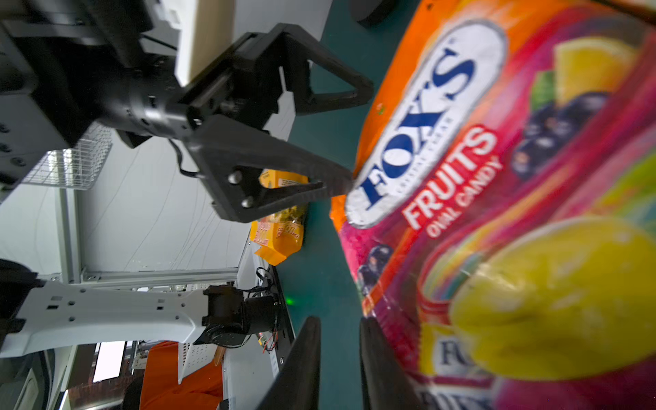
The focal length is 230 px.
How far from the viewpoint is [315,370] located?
0.068 m

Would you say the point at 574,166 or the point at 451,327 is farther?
the point at 451,327

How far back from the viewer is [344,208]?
14.0 cm

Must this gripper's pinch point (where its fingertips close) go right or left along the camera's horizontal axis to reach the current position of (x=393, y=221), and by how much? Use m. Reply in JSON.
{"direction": "right", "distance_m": 0.028}

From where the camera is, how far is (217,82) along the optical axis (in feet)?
0.476

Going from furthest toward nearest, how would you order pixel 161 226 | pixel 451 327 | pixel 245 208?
pixel 161 226 → pixel 245 208 → pixel 451 327

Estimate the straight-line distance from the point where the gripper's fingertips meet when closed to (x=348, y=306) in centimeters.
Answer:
22.4

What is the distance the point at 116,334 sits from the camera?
29.5 centimetres

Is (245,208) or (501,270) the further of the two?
(245,208)

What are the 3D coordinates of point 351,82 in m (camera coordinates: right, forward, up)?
(0.015, 0.181, 0.087)

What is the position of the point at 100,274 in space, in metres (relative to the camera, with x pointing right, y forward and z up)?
(-0.648, 0.639, -0.191)

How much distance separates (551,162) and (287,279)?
0.449 meters

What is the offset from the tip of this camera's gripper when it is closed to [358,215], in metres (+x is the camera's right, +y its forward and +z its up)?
(0.014, 0.033, 0.043)

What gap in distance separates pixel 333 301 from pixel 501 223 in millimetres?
289

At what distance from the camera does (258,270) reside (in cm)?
59.7

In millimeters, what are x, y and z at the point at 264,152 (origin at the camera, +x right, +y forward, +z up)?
(-36, 121, 24)

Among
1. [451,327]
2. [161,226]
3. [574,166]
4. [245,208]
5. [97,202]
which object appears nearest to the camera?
[574,166]

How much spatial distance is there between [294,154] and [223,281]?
80.7cm

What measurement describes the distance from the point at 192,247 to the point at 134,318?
1.413 feet

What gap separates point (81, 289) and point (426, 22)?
16.95 inches

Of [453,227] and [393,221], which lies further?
[393,221]

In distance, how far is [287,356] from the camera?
0.241ft

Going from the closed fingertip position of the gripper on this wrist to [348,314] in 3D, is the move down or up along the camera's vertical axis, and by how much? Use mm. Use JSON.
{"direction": "down", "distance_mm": 89}

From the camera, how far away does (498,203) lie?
7.7 cm

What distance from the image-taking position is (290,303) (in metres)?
0.431

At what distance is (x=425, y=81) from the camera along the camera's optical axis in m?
0.105

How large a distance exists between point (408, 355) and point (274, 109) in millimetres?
188
